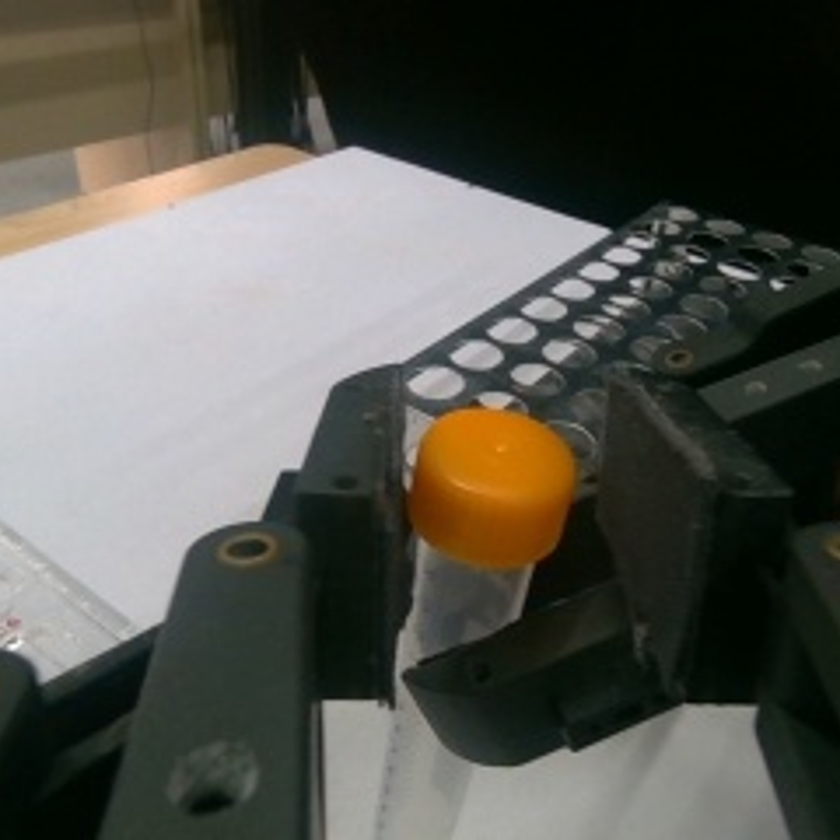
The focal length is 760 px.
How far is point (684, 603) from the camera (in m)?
0.077
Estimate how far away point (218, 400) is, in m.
0.356
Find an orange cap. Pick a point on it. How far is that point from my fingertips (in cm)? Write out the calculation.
Where the fingertips would meet: pixel (494, 433), depth ≈ 11.2 cm
Orange cap: pixel (495, 463), depth ≈ 9.9 cm
Ahead = object depth - fingertip depth = 9.9 - 11.2 = -1.3 cm
Right of the fingertips ≈ -0.1 cm
Down from the fingertips ≈ 0.4 cm
Straight-line distance = √(ahead² + right² + down²) = √((-1.3)² + (-0.1)² + 0.4²) = 1.4 cm
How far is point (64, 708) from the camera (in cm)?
6.4
